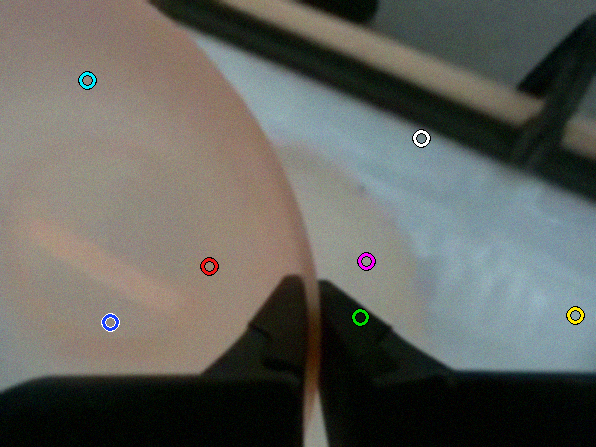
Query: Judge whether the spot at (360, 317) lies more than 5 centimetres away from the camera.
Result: Yes.
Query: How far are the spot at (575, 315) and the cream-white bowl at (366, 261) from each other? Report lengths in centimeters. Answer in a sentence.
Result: The distance from the spot at (575, 315) to the cream-white bowl at (366, 261) is 13.1 centimetres.
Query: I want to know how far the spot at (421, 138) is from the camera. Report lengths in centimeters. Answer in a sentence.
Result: The estimated depth of the spot at (421, 138) from the camera is 27.4 centimetres.
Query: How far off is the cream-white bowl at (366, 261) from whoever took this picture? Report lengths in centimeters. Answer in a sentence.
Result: The cream-white bowl at (366, 261) is at a depth of 27.2 centimetres.
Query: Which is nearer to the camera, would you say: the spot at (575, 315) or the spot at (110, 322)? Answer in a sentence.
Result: In this photo, of the spot at (575, 315) and the spot at (110, 322), the one closer to the camera is the spot at (110, 322).
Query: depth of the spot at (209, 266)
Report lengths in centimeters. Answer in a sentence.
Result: The camera sees the spot at (209, 266) at a depth of 13.3 centimetres.
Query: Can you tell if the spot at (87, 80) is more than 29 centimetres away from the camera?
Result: No.
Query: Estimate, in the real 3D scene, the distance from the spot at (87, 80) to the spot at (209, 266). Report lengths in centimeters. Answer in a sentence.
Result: Measured point to point, the spot at (87, 80) and the spot at (209, 266) are 7.0 centimetres apart.
